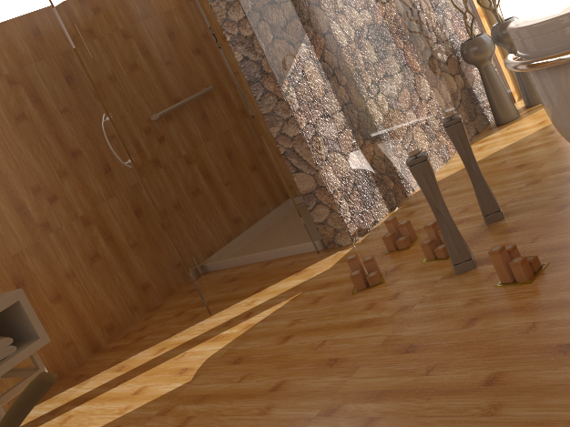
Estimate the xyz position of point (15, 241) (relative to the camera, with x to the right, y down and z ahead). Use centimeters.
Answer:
(-135, 14, 400)

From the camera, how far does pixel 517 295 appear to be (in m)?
2.61

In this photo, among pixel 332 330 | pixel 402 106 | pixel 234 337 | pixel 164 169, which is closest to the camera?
pixel 332 330

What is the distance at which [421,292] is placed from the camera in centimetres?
299

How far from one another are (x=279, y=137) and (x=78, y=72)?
4.38ft

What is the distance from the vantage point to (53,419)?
138 inches

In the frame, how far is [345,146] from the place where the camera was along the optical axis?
13.0 ft

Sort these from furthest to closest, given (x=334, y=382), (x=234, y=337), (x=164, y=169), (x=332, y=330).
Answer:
(x=164, y=169), (x=234, y=337), (x=332, y=330), (x=334, y=382)

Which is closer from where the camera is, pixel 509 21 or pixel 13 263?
pixel 13 263

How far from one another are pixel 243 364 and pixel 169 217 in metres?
1.42

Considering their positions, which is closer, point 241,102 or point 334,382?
point 334,382

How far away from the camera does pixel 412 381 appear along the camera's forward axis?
7.84 feet

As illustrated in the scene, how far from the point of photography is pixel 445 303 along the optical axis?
9.18 ft

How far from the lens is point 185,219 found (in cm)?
478

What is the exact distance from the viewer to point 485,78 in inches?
190

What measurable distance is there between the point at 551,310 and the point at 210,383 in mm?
1302

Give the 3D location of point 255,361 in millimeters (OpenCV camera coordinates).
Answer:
(-113, 562, 3080)

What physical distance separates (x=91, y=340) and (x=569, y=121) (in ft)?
8.44

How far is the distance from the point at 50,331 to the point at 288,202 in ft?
6.24

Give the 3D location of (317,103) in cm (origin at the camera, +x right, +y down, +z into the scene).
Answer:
(16, -53, 388)

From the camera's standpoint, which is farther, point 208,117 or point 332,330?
point 208,117

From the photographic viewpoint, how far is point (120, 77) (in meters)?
4.63

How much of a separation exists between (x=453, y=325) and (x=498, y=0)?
2874 mm
